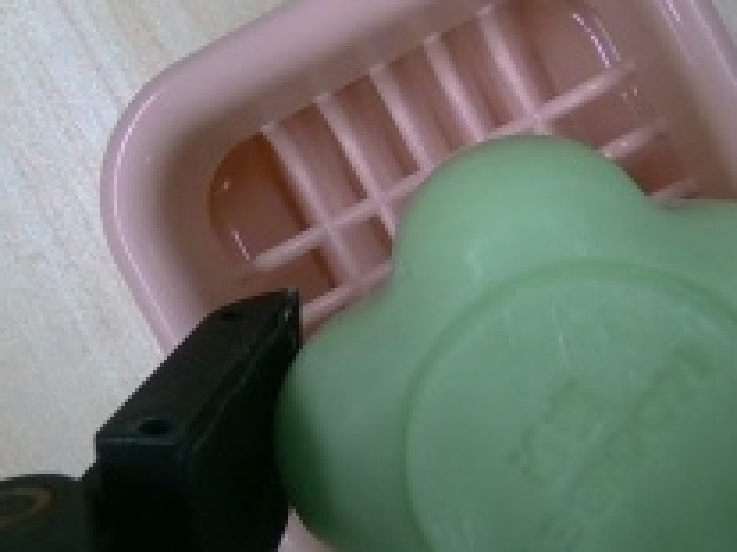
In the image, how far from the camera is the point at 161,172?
0.352 feet

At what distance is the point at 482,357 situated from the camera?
2.68 inches

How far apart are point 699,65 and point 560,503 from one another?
62mm

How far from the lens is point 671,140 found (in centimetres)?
10.5

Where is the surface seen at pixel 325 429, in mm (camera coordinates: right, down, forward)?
(-4, 15, 76)

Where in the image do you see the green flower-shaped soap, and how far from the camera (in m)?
(575,436), 0.068 m

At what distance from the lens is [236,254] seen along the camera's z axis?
0.389 ft

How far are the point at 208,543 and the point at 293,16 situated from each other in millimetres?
66

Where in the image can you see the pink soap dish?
(183, 154)

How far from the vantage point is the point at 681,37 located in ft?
0.32

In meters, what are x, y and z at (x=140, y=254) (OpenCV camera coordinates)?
(-0.029, -0.003, 0.106)

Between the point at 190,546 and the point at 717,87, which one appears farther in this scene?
the point at 717,87

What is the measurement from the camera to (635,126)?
0.360ft

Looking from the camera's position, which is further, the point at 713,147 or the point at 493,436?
the point at 713,147

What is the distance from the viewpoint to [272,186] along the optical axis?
123 millimetres

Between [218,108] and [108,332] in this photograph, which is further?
[108,332]

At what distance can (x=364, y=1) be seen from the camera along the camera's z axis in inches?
4.00

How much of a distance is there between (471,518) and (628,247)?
0.03 metres

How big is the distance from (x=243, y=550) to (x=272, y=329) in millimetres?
25
